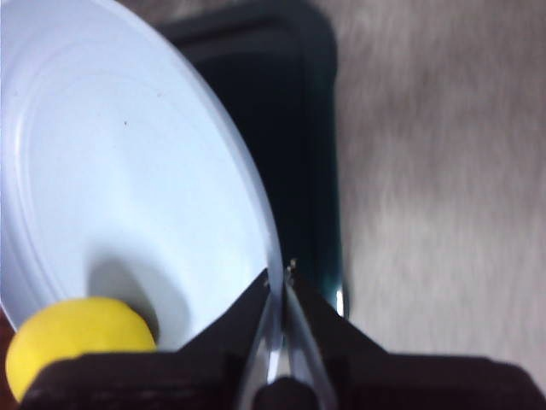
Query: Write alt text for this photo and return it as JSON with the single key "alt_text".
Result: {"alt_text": "A black gripper at the rim of a pale plate, with a rounded yellow object beside it and a dark tray-like item on a grey-brown surface."}
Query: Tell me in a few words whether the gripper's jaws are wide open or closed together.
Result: Closed together, at a rim
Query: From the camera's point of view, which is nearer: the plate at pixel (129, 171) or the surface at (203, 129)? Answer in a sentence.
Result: Of the plate at pixel (129, 171) and the surface at (203, 129), the one in front from the camera's view is the surface at (203, 129).
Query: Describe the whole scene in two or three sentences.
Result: A black gripper reaches in from the bottom of the view, with its tips at the rim of a pale, bluish-white plate. A rounded yellow object is at the lower left, against the plate. Behind them, a dark tray-like item with rounded corners rests on a mottled grey-brown surface.
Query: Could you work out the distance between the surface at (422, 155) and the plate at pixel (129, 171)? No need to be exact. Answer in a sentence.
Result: The plate at pixel (129, 171) lies at a distance from the surface at (422, 155) of about 5 inches.
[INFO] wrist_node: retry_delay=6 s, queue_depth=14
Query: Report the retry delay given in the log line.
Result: The retry delay is 6 s.
